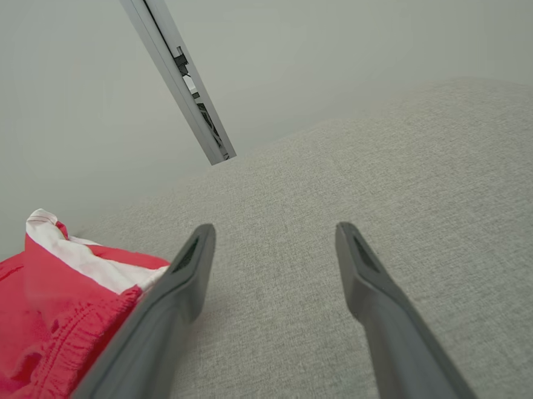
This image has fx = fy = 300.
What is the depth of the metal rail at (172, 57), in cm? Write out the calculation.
Physical size: about 6.8 cm
Endpoints: (156, 66), (187, 50)
Size in the image = sqrt((187 - 156)^2 + (66 - 50)^2) = 35 px
Depth = focal length * physical size / size in the image = 300 * 6.8 / 35 = 58.3 cm
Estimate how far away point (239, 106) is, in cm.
64.0
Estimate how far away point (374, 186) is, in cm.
24.9
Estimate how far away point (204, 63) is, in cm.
59.0
